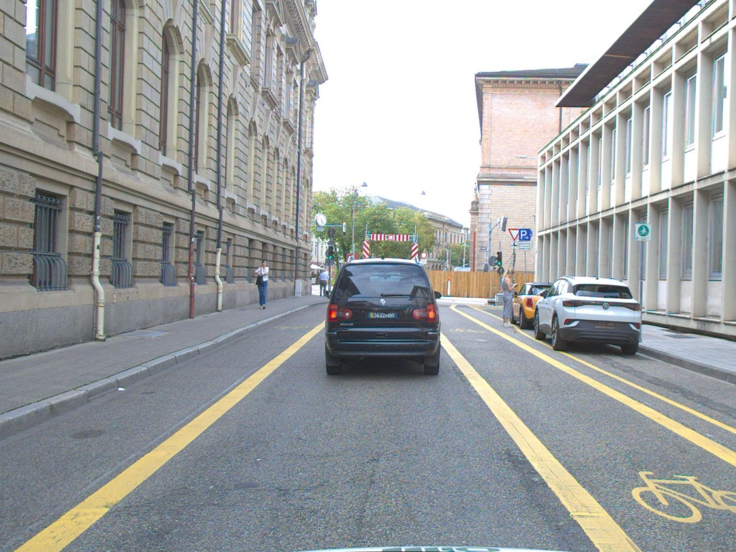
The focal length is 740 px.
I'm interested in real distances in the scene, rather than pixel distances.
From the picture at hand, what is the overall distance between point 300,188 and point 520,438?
40.9m

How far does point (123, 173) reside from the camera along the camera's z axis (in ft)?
52.8

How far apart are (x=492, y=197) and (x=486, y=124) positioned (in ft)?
19.7

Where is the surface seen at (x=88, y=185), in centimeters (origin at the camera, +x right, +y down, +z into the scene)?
(-526, -162, 1426)

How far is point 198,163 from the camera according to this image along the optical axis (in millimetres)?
24311

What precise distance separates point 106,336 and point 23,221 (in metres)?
3.42

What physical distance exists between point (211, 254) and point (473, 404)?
56.5 ft

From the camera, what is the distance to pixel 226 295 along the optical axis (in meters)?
26.7

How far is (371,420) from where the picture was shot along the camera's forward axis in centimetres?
776

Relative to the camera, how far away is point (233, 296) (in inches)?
1094

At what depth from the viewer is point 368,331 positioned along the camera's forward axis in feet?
34.7

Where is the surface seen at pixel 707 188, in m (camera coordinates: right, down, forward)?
(9.48, -2.34, 20.33)

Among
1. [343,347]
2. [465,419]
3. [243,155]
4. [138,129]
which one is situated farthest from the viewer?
[243,155]

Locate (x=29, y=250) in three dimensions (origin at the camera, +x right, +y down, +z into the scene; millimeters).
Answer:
(-5365, -392, 12053)

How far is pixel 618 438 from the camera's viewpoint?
7.17 m

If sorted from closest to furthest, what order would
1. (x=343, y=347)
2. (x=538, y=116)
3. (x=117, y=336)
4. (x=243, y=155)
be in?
1. (x=343, y=347)
2. (x=117, y=336)
3. (x=243, y=155)
4. (x=538, y=116)

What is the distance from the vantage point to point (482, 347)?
15.8 metres

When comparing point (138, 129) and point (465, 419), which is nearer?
point (465, 419)

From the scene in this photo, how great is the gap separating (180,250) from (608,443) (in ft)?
52.0

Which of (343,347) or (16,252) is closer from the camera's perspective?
(343,347)

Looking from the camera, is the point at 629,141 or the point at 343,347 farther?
the point at 629,141

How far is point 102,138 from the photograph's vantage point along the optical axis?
49.6ft

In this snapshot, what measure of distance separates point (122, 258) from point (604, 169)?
2074 centimetres
